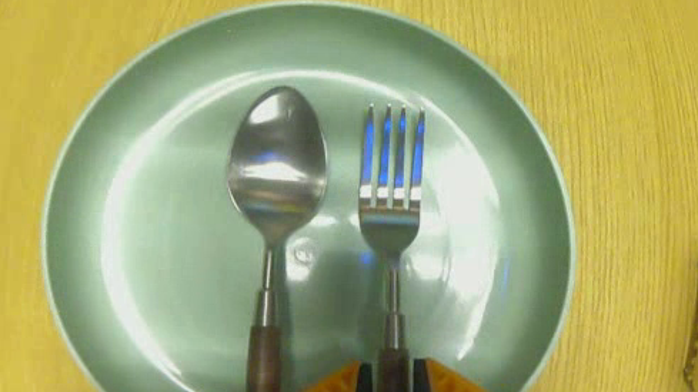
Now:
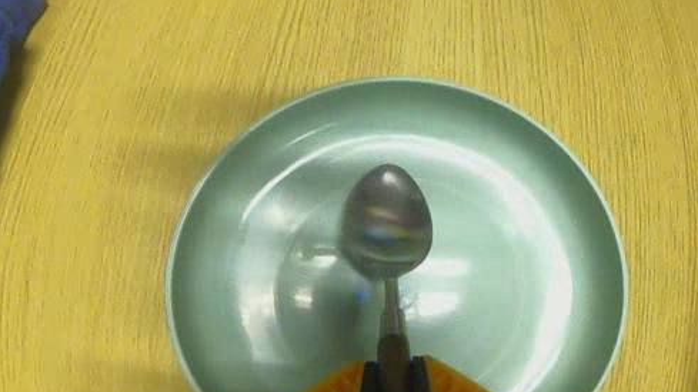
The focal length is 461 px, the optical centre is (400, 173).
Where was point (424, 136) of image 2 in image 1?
[328, 64]
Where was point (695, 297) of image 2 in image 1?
[670, 256]
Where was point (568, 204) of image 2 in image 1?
[499, 140]
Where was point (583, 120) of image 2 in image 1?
[524, 49]
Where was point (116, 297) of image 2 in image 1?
[21, 261]
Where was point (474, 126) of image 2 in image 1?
[379, 52]
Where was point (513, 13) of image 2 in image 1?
out of view
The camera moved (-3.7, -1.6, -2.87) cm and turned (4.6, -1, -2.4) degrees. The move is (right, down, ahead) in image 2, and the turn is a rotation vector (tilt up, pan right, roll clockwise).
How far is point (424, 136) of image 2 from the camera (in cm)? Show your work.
In image 1: (328, 64)
Lens distortion: too large to triangulate
Depth by eye ≈ 21.1 cm
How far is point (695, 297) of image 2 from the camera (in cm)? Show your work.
In image 1: (670, 256)
Lens distortion: too large to triangulate
Depth by eye ≈ 22.8 cm
